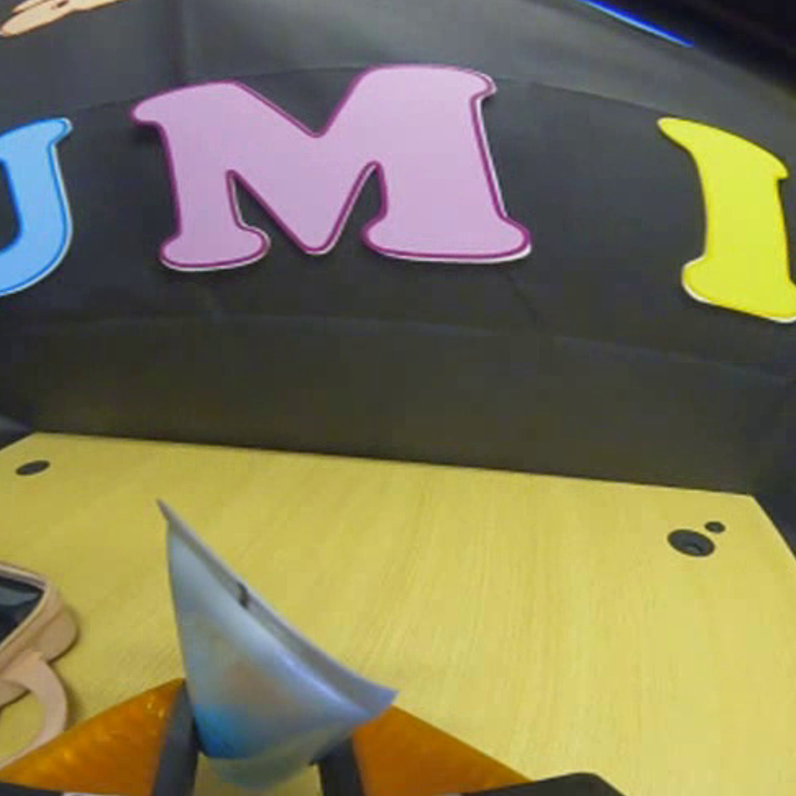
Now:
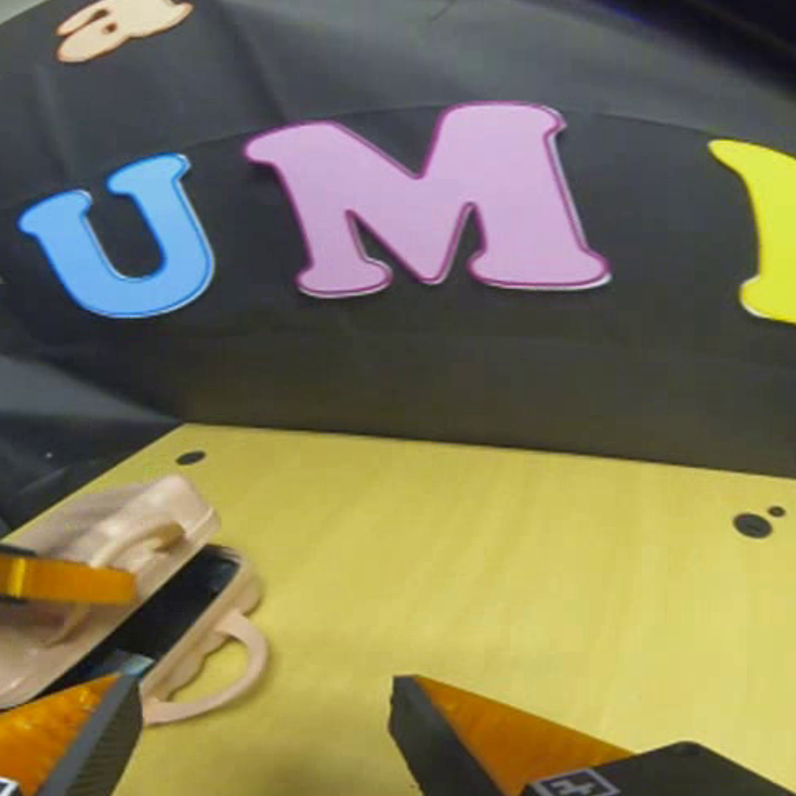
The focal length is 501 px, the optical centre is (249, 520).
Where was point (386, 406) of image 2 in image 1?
[250, 406]
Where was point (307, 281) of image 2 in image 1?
[172, 252]
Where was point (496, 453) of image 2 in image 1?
[382, 463]
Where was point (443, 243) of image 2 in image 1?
[336, 207]
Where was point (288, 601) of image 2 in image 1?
[109, 642]
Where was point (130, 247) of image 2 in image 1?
out of view
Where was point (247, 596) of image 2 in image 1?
[53, 636]
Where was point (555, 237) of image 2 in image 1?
[470, 203]
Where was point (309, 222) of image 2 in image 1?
[184, 185]
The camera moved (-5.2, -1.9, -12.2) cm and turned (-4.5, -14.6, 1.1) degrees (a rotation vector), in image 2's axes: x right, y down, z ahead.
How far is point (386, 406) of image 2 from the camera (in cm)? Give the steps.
Match in image 1: (250, 406)
Lens distortion: too large to triangulate
Estimated depth ≈ 71.0 cm
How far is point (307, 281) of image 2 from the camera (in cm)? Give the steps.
Match in image 1: (172, 252)
Lens distortion: too large to triangulate
Estimated depth ≈ 58.9 cm
